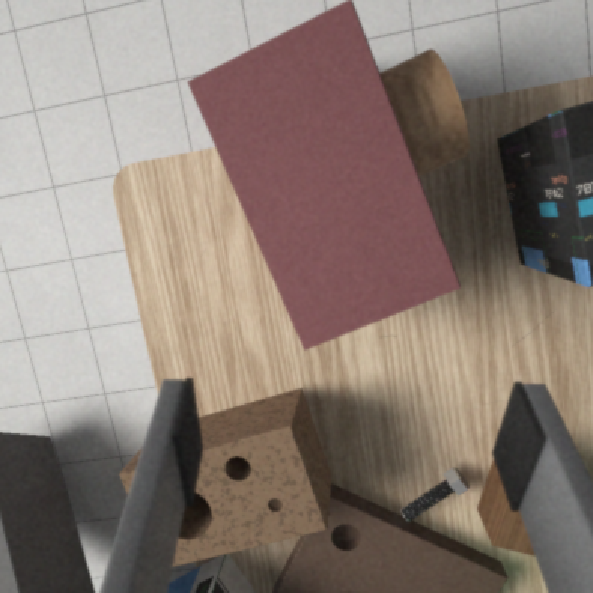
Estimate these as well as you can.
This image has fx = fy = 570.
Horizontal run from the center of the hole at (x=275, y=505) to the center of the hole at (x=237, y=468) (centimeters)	2.3
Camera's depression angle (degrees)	80
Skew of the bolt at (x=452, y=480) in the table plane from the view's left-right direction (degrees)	40
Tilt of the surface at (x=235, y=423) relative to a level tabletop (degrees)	90
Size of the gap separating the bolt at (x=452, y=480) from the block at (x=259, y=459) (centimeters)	3.9
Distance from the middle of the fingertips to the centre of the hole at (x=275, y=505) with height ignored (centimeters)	9.0
